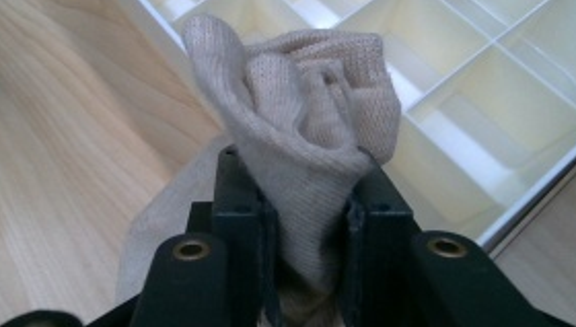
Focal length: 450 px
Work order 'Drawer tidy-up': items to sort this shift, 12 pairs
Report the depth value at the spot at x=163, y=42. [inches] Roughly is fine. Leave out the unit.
9

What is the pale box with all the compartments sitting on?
It is sitting on a light wood-grain surface.

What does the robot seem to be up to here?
Handling a piece of knitted fabric

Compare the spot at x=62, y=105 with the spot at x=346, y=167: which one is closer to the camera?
spot at x=346, y=167

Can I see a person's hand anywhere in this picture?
No, there isn't one.

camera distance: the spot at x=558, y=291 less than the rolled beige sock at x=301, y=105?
No.

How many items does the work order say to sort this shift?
12 pairs

